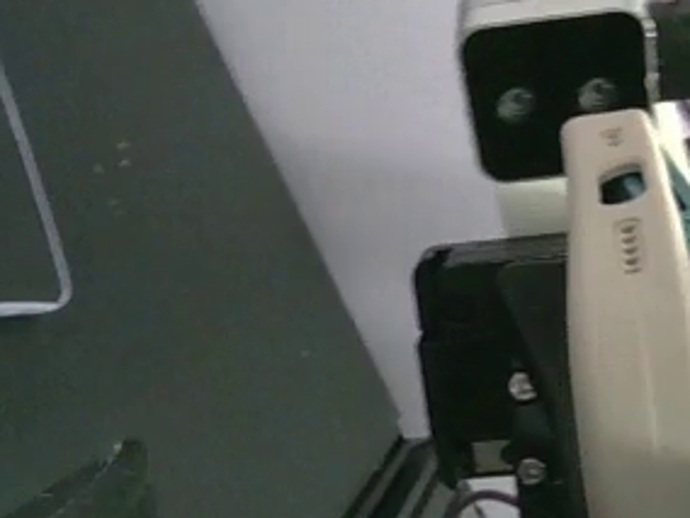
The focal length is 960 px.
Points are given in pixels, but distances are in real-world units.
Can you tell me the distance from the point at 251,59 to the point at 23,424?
499 mm

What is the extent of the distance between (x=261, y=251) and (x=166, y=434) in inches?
8.46

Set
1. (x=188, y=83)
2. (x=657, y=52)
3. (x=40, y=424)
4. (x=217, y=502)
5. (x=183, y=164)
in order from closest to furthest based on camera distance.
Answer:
1. (x=657, y=52)
2. (x=40, y=424)
3. (x=217, y=502)
4. (x=183, y=164)
5. (x=188, y=83)

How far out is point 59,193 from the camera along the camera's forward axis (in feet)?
1.705

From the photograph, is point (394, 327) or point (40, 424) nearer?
point (40, 424)

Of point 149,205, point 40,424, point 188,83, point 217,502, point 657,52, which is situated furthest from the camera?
point 188,83

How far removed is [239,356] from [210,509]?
0.384 feet

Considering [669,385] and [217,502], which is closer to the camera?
[669,385]

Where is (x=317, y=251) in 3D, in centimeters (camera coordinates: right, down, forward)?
(-2.1, -0.7, 80.0)

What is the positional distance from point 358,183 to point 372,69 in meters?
0.101

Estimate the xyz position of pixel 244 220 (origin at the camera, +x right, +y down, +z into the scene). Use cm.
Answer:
(-7.0, -2.9, 70.4)

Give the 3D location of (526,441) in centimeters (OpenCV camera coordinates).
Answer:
(4.3, 4.3, 22.7)

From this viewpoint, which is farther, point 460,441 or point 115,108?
point 115,108

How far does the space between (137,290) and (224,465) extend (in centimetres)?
10.6

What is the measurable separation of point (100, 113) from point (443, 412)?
1.323ft

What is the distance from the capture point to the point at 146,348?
1.737 feet

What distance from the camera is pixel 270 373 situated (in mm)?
638

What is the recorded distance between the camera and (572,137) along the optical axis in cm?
12.1

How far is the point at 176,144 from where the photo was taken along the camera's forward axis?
65.5 centimetres

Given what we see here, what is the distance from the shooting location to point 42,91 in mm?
543

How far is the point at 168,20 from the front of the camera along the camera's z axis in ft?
2.404

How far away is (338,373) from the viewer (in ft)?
2.402

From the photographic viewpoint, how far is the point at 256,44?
2.804 feet
